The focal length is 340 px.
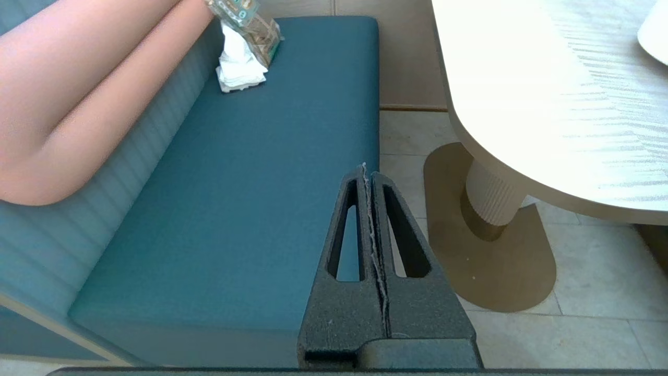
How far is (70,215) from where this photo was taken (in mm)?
611

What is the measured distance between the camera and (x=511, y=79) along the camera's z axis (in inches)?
17.35

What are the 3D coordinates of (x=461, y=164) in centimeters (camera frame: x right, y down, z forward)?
(50.5, -10.8, 135.2)

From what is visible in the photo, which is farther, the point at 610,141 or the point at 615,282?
the point at 615,282

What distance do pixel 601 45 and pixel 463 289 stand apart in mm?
735

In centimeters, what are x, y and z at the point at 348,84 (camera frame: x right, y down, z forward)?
(4.1, -31.4, 100.4)

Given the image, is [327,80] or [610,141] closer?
[610,141]

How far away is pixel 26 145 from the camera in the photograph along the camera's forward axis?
472mm

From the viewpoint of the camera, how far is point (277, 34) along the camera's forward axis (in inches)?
44.93

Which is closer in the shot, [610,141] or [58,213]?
[610,141]

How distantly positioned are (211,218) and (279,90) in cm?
47.0

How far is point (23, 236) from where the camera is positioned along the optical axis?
53.6 centimetres

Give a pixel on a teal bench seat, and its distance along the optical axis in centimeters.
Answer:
(250, 209), 71.3 centimeters

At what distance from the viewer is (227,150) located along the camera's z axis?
2.747 feet

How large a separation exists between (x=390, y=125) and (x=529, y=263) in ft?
2.73

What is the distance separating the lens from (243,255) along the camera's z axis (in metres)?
0.65

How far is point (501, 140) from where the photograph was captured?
36.5 centimetres

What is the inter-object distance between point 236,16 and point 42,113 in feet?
2.14
